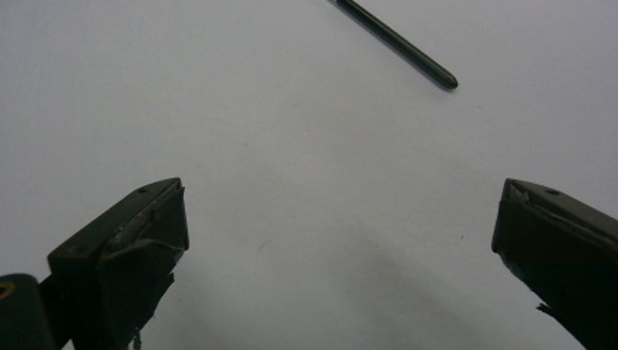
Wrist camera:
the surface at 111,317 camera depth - 0.061 m
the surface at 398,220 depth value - 0.149 m
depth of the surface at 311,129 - 0.175 m
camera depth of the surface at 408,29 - 0.201 m
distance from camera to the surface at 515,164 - 0.155 m
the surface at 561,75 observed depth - 0.175 m
